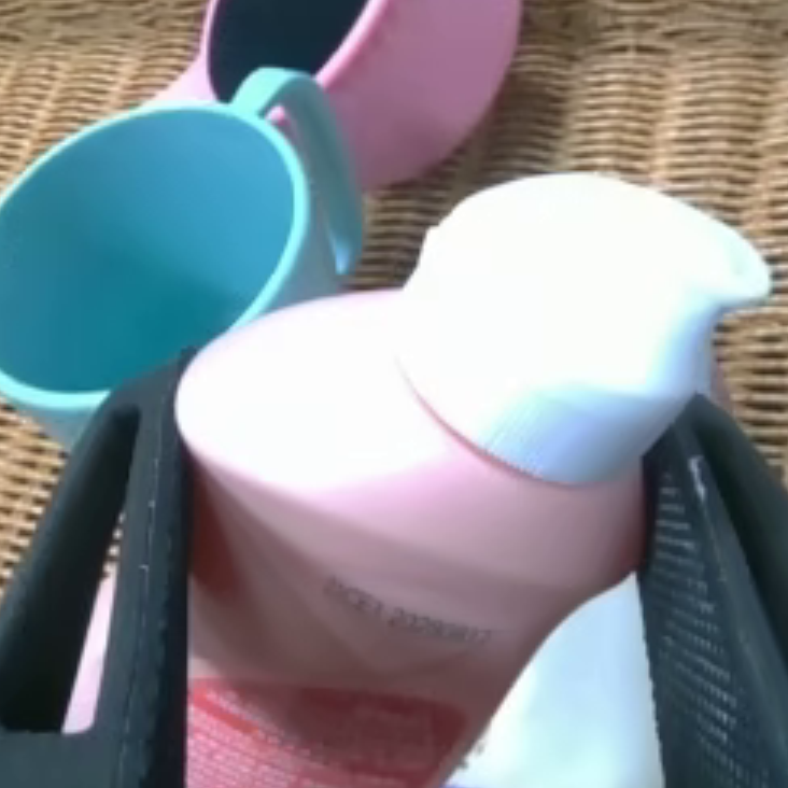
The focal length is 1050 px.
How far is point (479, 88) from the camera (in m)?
0.302
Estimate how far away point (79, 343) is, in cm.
25.5
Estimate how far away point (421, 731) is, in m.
0.112
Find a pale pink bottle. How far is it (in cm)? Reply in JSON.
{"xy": [398, 537], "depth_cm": 9.3}
